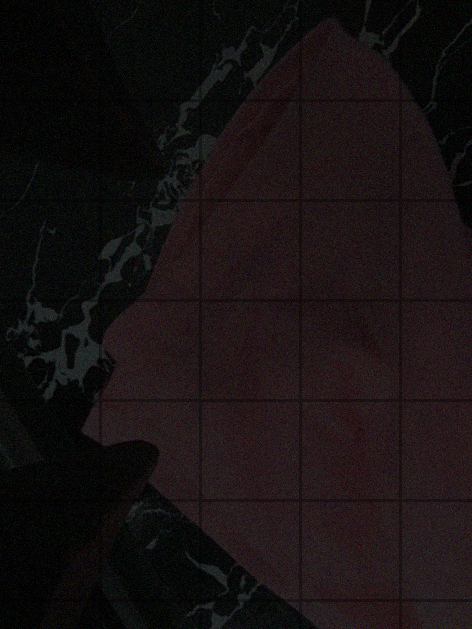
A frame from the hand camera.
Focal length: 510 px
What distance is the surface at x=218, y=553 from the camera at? 216 mm
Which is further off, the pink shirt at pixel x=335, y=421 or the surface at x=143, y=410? the surface at x=143, y=410
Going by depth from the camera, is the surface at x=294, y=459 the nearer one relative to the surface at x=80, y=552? no
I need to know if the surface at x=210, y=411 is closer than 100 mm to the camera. no
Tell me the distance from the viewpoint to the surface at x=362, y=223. 174 mm
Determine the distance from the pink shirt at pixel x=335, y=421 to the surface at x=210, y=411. 46 mm
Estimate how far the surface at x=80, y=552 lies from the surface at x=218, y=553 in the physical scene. 145 mm
